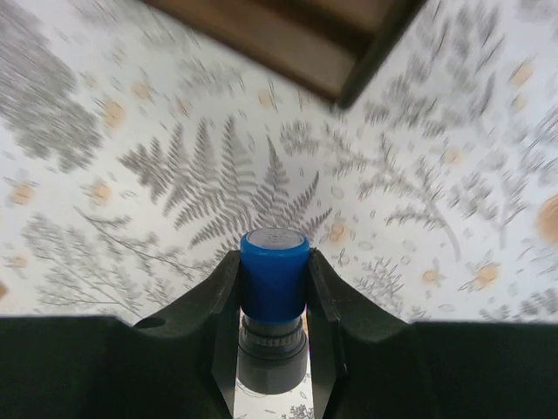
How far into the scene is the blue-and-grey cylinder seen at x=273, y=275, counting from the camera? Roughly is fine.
About 5 inches

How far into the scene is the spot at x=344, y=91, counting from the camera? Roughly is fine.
About 7 inches

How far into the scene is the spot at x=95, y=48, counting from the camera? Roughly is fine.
About 9 inches

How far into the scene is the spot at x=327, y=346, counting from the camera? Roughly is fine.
About 3 inches

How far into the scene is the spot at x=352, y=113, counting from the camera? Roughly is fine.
About 9 inches

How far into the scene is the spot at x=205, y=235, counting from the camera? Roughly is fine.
About 10 inches

